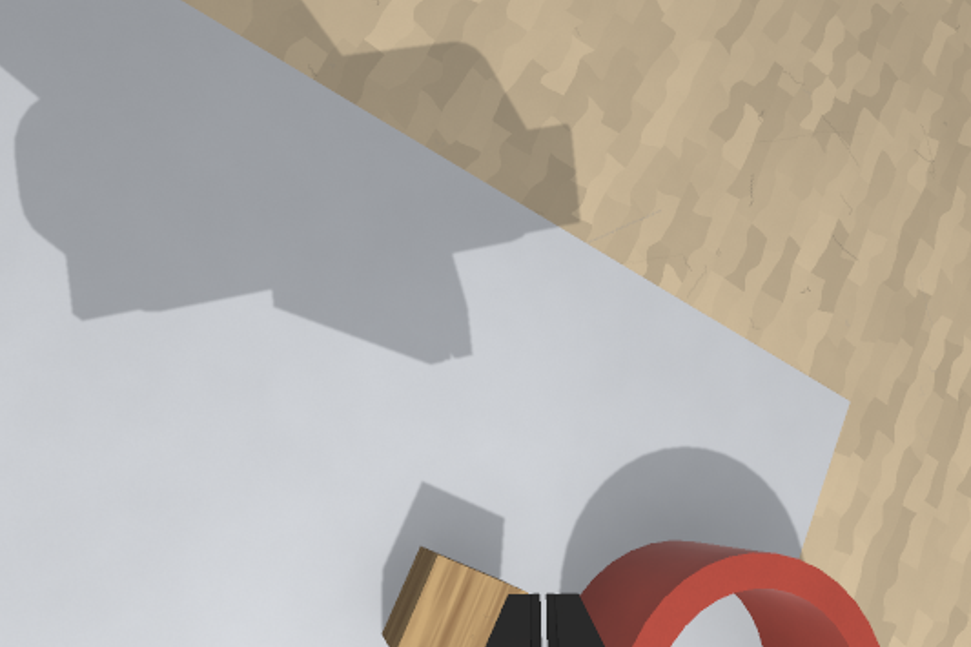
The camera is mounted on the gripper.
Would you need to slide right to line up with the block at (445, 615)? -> nope
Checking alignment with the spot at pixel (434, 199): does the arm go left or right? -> left
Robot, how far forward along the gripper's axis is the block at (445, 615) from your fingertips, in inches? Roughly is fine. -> 2 inches
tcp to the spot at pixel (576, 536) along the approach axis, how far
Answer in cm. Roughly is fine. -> 10 centimetres
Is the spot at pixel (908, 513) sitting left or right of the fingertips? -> right
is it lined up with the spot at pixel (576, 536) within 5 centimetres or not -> yep
